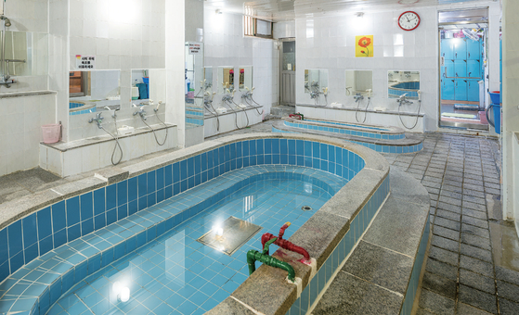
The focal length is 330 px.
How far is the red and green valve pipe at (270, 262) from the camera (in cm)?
163.4
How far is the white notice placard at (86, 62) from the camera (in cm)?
518.8
